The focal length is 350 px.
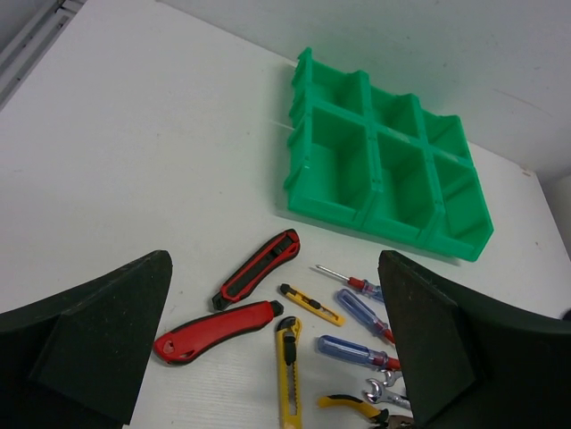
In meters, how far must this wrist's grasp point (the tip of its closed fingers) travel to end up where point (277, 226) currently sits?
0.353

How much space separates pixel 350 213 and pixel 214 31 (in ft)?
1.449

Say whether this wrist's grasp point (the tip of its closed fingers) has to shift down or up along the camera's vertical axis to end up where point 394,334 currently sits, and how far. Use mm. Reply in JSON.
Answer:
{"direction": "down", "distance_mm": 27}

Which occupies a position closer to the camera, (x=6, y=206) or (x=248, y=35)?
(x=6, y=206)

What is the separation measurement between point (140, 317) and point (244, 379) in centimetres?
30.2

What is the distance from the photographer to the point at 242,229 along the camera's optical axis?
0.476 m

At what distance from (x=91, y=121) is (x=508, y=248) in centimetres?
79.4

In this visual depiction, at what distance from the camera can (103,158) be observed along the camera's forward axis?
0.441 metres

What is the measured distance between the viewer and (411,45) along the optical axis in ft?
2.229

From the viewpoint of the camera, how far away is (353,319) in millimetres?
479

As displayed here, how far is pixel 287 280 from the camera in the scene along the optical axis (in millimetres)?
467

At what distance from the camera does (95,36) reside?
534 millimetres

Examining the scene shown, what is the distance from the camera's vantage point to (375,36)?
67.0cm

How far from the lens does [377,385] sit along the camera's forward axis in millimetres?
444

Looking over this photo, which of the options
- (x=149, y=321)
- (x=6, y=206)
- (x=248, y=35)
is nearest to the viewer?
(x=149, y=321)

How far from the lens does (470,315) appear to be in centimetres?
7.8

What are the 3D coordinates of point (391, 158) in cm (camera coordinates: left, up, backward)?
(-19.1, 11.1, -64.3)

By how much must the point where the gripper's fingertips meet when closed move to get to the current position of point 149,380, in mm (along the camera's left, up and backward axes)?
(133, -146, -198)

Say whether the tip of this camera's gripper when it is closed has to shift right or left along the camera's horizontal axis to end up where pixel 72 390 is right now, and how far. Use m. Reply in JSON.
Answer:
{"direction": "left", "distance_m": 0.045}

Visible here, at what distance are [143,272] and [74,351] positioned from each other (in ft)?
0.135

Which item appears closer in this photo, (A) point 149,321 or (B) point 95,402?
(B) point 95,402

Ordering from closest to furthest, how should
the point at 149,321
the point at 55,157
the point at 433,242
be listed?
the point at 149,321, the point at 55,157, the point at 433,242

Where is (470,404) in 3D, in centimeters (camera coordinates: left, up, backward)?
(-4.2, -4.2, -7.8)

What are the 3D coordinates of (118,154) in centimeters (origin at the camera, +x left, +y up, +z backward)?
(22.2, 8.4, -45.3)

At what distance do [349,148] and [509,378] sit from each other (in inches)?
22.63

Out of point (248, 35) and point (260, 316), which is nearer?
point (260, 316)

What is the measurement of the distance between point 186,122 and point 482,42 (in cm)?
58.4
